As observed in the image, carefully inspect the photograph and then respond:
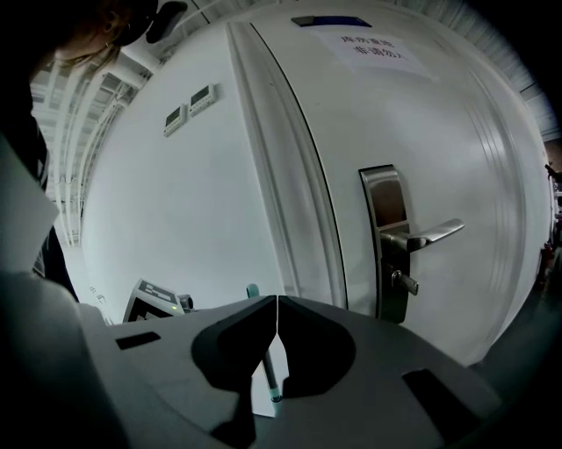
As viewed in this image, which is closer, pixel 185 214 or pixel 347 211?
pixel 347 211

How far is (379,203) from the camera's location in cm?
19.1

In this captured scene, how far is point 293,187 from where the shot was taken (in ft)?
0.703

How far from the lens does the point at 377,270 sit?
0.207 metres

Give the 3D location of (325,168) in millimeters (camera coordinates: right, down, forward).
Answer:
(78, -100, 213)

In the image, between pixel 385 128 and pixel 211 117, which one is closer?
pixel 385 128

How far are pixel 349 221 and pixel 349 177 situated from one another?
0.249ft

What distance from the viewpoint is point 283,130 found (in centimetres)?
21.1

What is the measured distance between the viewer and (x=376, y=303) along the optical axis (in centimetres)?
21.2

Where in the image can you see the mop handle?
[268,373]

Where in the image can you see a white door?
(421,131)

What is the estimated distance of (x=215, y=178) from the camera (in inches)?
10.20

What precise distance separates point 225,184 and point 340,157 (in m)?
0.226

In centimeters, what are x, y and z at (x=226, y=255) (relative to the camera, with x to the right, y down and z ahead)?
(-11.5, 6.3, 26.6)

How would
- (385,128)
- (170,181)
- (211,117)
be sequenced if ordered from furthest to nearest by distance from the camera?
(170,181), (211,117), (385,128)

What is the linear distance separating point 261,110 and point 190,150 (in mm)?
201

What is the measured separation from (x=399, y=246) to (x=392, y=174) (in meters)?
0.125

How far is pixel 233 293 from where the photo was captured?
0.889 ft

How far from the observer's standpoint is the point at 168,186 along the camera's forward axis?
293 mm

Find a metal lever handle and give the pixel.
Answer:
(422, 236)
